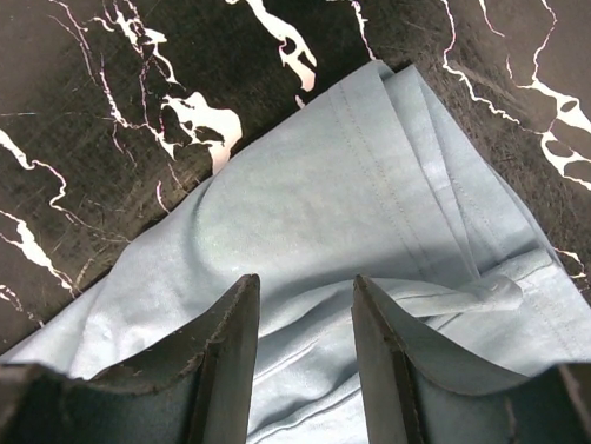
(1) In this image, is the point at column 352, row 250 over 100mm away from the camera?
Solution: Yep.
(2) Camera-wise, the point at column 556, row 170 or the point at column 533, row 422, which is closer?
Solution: point at column 533, row 422
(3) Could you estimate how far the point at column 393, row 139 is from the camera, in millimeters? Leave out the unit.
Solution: 203
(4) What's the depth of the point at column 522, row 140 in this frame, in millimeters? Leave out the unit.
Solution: 213
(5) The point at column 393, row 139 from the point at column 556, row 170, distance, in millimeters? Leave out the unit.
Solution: 84
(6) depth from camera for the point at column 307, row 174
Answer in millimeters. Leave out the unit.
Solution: 221
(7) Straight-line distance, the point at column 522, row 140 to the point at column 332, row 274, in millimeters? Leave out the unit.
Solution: 112
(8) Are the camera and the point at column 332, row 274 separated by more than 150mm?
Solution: Yep.
